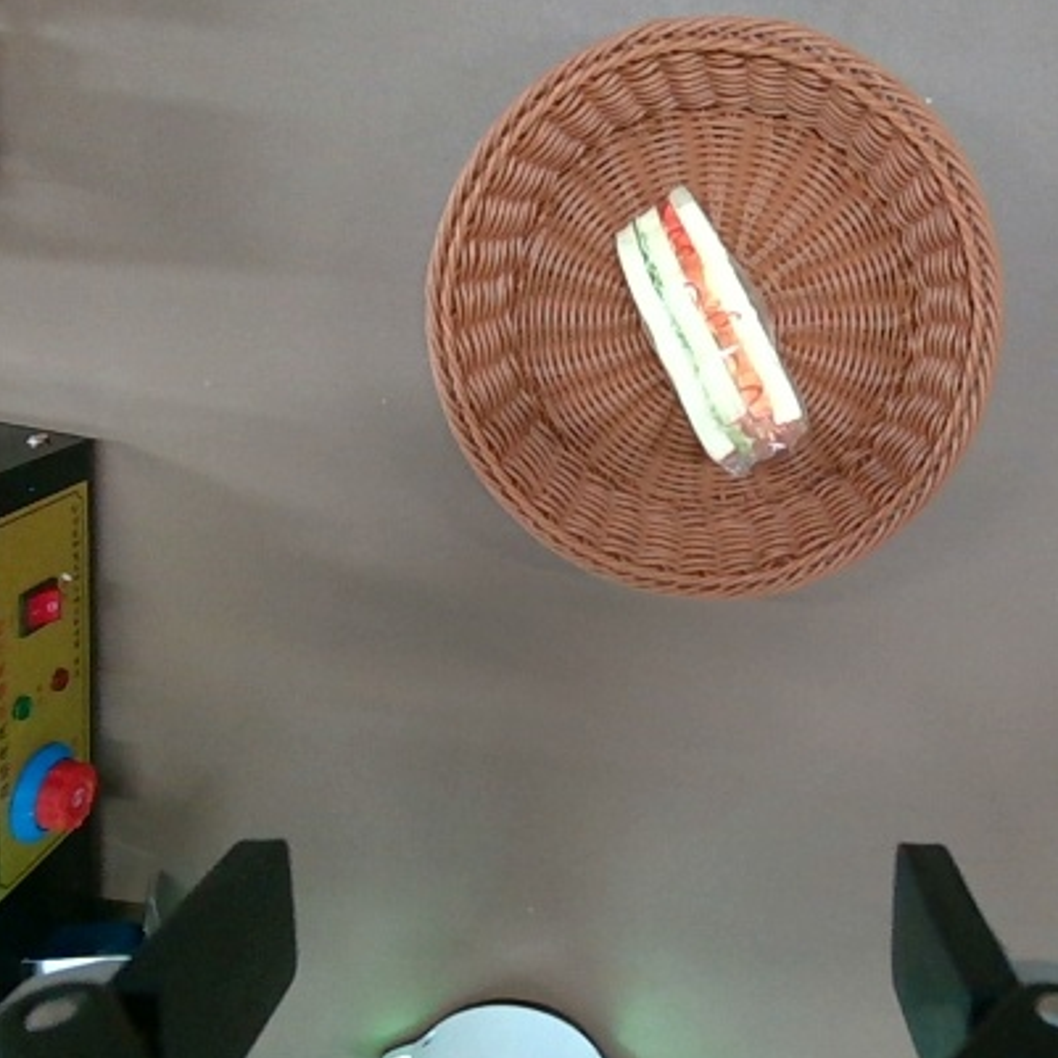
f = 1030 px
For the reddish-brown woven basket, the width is 29.0cm.
